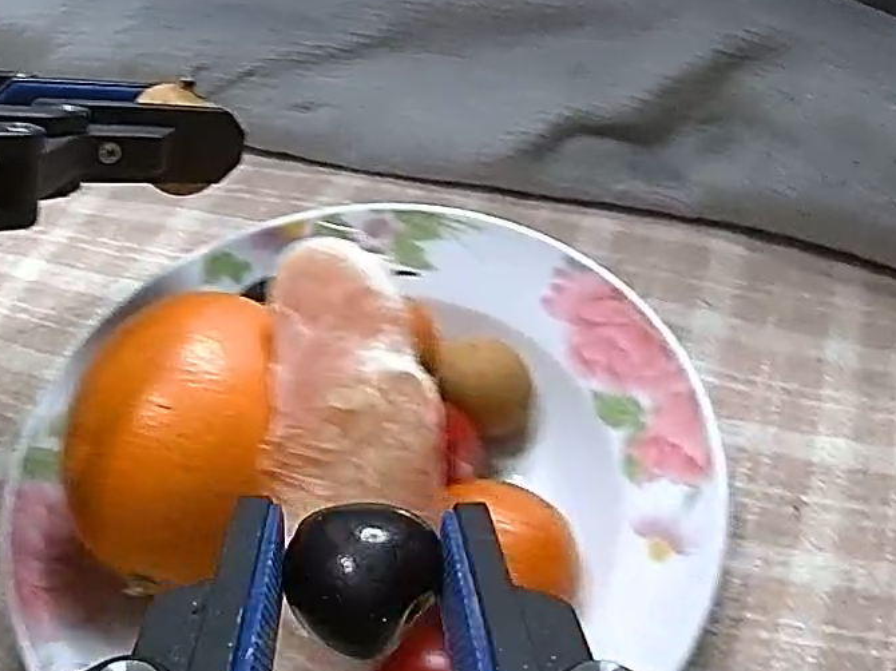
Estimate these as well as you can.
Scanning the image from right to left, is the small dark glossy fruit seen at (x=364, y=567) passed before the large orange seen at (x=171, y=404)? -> Yes.
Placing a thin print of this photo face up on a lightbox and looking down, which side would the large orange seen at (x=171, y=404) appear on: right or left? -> Left.
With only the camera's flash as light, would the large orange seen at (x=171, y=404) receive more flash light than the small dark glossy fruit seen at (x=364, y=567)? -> No.
